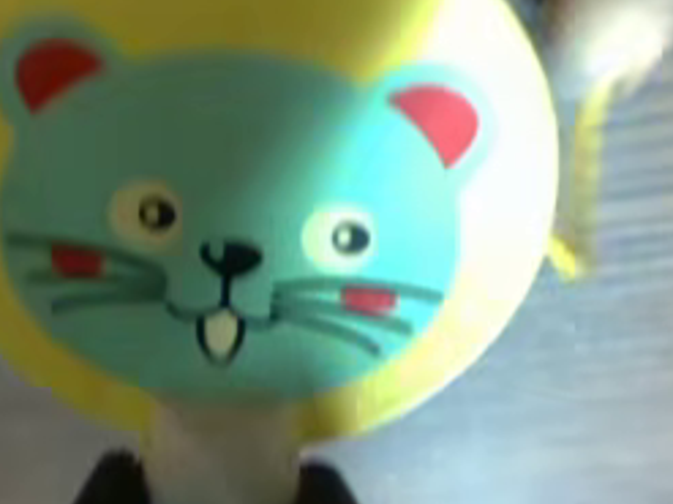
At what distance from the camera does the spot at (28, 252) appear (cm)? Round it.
8 cm.
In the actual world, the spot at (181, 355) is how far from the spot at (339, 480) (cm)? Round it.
2 cm.
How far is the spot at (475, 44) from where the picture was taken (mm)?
76 mm.
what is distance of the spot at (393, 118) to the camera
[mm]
78 mm.
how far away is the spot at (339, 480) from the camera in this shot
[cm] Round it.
9 cm.
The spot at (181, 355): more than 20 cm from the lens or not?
No.
